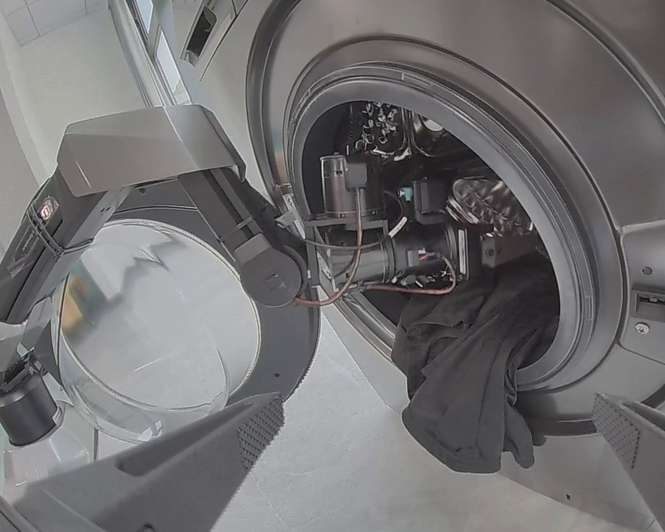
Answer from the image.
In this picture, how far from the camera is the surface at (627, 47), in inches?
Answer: 2.8 in.
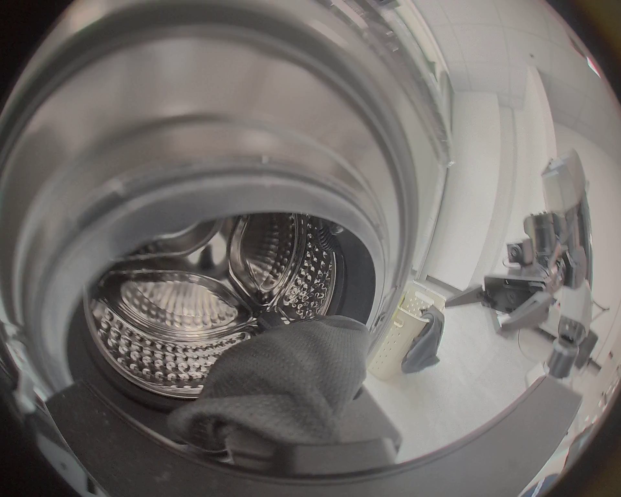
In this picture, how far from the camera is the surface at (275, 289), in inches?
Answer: 19.7 in.
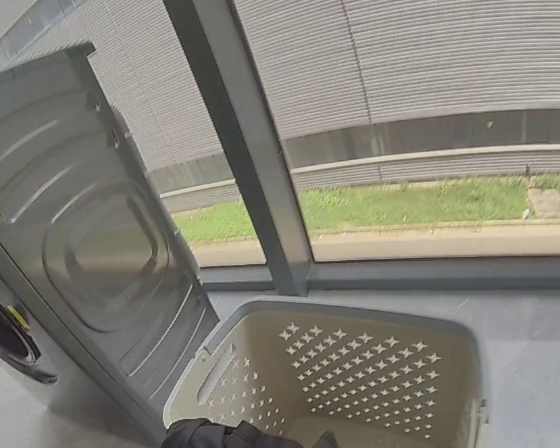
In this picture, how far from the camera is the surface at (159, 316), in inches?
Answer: 28.5 in.
